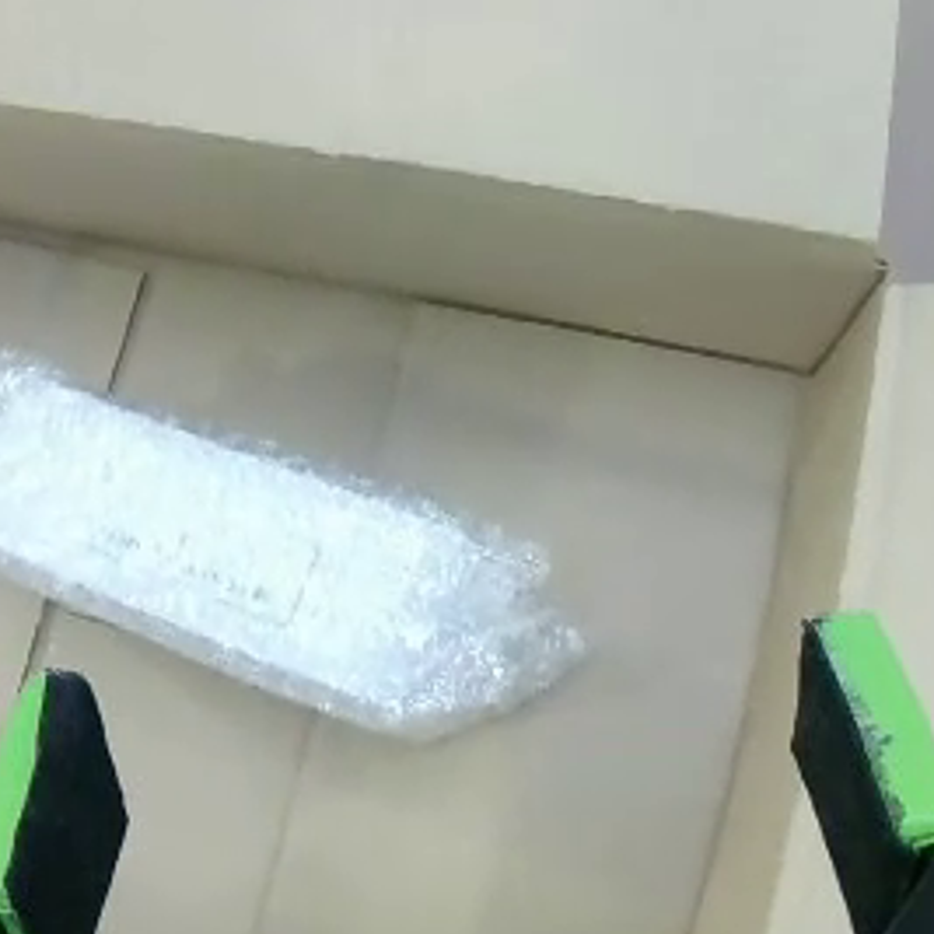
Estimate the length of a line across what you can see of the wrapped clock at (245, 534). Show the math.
True size ≈ 5.4 cm
Edges: (199, 660), (275, 457)
Size in pixels = sqrt((275 - 199)^2 + (660 - 457)^2) = 217 px
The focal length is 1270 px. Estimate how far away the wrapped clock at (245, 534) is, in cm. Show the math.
Distance = focal length * true size / size in pixels = 1270 * 5.4 / 217 = 31.6 cm
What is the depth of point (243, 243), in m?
0.391
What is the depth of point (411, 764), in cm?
35.9
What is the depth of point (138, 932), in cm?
35.6
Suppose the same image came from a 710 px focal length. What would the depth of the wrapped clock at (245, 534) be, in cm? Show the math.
Distance = focal length * true size / size in pixels = 710 * 5.4 / 217 = 17.7 cm
